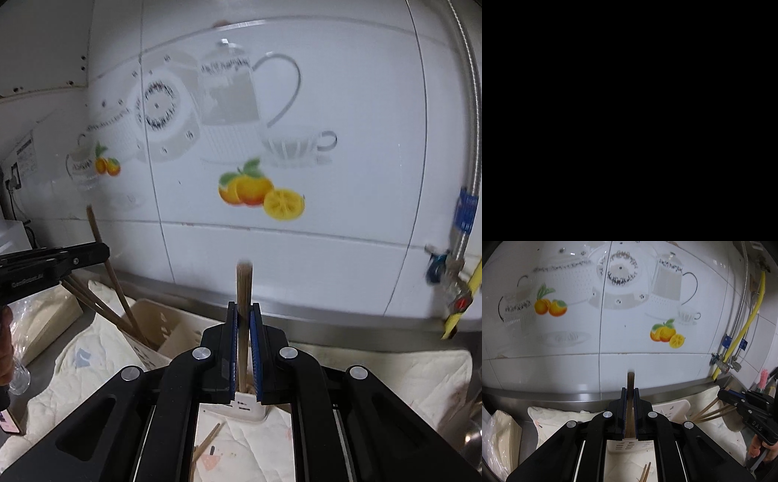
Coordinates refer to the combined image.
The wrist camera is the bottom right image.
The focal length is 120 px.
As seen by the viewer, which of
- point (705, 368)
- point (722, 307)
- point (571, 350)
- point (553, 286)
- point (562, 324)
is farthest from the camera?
point (705, 368)

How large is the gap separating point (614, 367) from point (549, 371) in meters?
0.151

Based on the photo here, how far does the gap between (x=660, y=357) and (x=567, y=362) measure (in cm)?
21.1

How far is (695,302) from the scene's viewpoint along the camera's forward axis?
0.706ft

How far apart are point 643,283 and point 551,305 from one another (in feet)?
0.534

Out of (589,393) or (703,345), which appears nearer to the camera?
(589,393)

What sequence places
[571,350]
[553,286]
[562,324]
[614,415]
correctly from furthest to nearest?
[571,350] → [562,324] → [553,286] → [614,415]

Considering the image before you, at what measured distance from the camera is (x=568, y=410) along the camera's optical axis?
24.2cm

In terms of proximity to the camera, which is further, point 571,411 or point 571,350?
point 571,411

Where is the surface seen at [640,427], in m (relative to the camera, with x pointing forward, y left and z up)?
(0.071, -0.007, -0.044)

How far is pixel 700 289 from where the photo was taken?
19.8 centimetres

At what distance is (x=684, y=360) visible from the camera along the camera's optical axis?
1.001ft

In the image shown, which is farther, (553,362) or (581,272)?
(553,362)

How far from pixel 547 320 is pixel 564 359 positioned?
0.086 meters

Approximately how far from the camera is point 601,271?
143 mm

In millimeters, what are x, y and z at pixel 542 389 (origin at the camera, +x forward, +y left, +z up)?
(231, 222, -70)

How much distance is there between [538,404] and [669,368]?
1.170 feet

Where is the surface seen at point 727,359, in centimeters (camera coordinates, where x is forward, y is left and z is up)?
(36.8, -41.3, 0.7)

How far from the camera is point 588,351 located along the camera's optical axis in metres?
0.217

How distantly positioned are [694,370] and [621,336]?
274 millimetres

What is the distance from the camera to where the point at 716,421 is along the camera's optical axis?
0.335 meters

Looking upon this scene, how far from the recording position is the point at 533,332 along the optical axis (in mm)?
159

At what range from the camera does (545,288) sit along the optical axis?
12.7 centimetres
